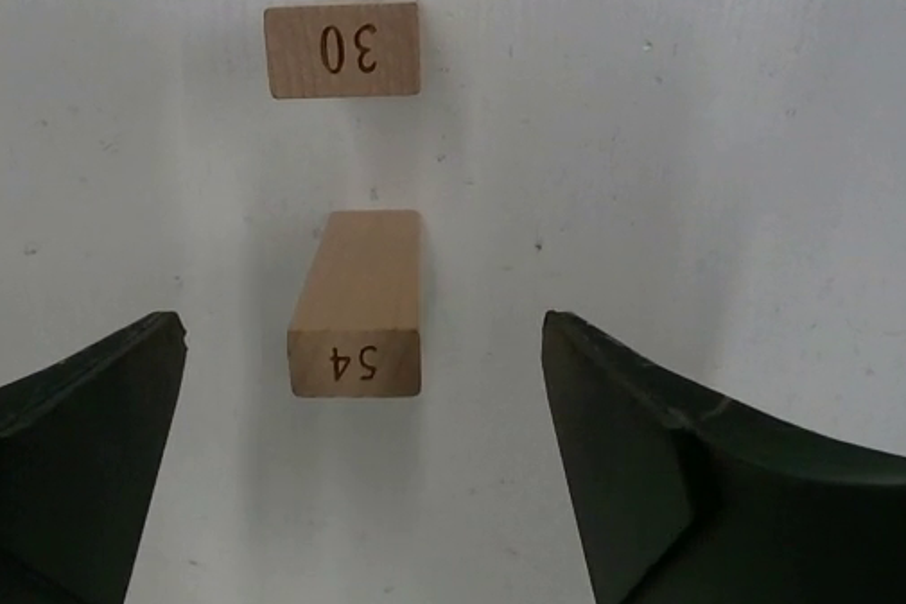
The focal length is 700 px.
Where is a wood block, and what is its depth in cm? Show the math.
Pixel: (354, 330)
Edges: (298, 302), (418, 302)
Size in pixels = 418 - 298 = 120 px
Actual size ≈ 2.4 cm
Depth = focal length × actual size / size in pixels = 700 × 2.4 / 120 = 14.0 cm
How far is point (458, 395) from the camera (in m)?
0.216
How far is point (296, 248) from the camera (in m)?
0.202
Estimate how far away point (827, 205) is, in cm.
19.2
